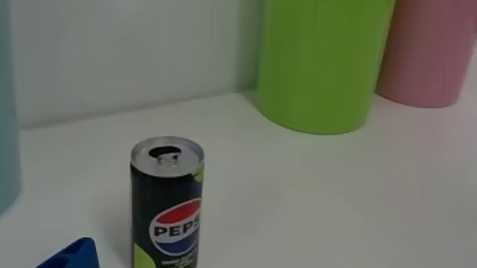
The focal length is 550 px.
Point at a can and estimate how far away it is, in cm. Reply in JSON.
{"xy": [167, 208], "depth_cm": 38.0}
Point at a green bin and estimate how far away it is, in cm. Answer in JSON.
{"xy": [326, 25], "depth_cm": 60.6}
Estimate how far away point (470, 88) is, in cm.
86.9
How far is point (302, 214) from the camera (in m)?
0.518
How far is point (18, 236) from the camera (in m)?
0.444
